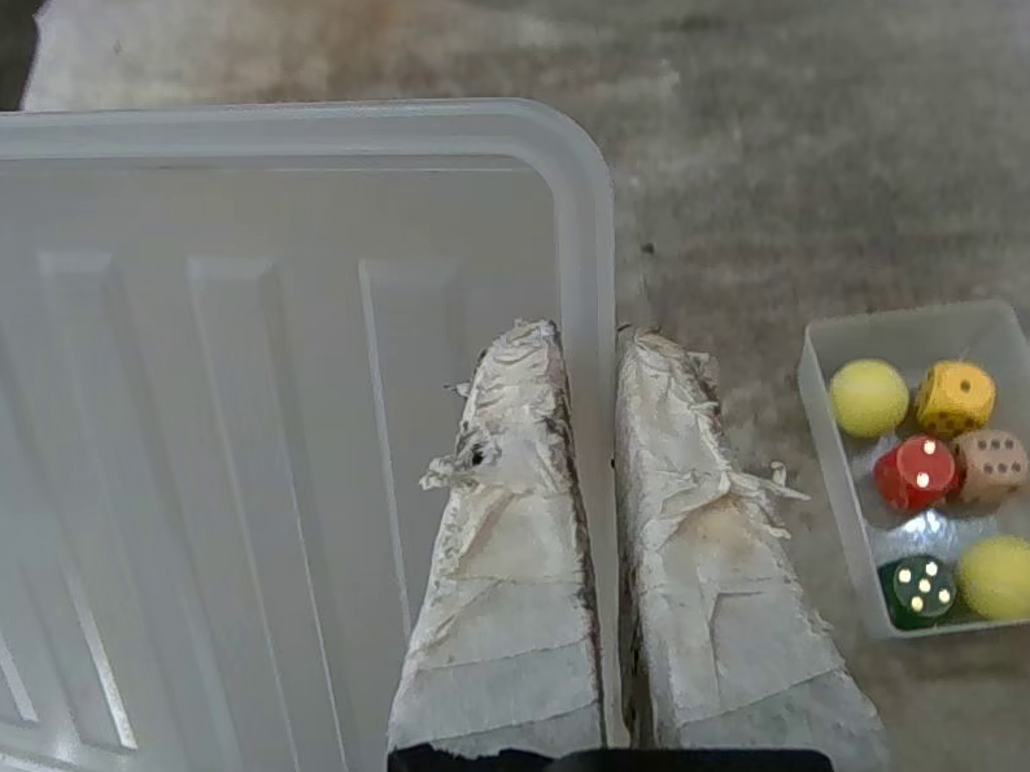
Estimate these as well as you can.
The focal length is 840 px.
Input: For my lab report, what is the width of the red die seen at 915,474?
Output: 6.5 centimetres.
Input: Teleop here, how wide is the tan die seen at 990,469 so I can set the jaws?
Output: 5.2 centimetres.
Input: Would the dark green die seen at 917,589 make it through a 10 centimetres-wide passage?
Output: Yes.
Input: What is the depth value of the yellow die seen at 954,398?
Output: 70.5 centimetres.
